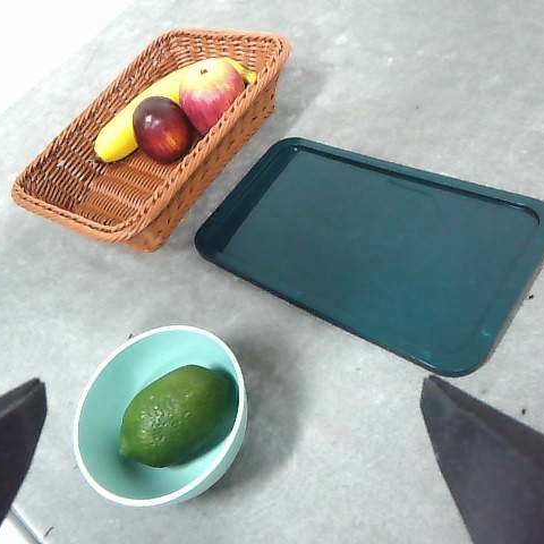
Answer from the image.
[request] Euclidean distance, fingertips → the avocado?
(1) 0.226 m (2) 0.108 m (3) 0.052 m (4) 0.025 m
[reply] 1
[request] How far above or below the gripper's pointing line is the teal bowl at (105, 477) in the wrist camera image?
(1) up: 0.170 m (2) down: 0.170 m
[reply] 2
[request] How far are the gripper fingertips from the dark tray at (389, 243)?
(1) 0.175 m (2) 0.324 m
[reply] 2
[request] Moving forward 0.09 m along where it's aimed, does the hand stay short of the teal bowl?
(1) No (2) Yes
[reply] 2
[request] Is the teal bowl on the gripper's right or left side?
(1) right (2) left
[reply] 2
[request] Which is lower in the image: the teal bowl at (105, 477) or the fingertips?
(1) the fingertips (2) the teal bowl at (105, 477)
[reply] 2
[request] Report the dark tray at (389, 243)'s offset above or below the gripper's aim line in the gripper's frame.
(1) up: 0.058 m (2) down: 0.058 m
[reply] 2
